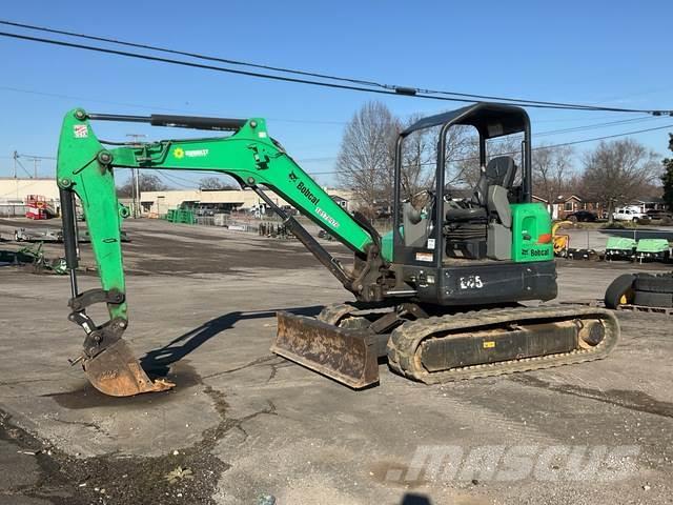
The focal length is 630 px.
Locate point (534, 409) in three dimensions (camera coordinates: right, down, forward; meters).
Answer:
(1.94, 1.54, 6.12)

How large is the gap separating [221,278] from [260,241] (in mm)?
24253

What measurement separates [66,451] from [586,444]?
14.0 ft

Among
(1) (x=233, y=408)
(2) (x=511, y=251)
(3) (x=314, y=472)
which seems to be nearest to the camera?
(3) (x=314, y=472)

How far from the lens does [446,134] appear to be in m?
7.30

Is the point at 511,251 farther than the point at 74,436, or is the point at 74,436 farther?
the point at 511,251

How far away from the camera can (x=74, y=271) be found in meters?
6.46

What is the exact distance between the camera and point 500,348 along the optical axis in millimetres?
7500

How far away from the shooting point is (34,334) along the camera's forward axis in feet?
34.0

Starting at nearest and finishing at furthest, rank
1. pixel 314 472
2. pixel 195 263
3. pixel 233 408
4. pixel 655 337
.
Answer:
pixel 314 472 < pixel 233 408 < pixel 655 337 < pixel 195 263

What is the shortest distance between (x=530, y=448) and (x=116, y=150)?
4.91m

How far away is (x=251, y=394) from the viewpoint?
6.75 metres

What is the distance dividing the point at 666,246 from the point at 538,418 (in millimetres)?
24723

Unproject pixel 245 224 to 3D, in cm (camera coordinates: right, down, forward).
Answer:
(-891, -273, 6134)

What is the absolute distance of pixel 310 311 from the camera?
41.2ft

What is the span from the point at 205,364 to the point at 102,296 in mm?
2066

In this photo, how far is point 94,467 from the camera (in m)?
4.80

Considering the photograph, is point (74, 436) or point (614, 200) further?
point (614, 200)

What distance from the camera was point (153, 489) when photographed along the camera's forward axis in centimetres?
441

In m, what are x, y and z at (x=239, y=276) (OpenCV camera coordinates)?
(-3.54, 0.86, 22.81)

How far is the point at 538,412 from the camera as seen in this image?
19.8 feet

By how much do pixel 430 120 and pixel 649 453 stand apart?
4451 millimetres

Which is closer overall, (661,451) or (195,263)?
(661,451)
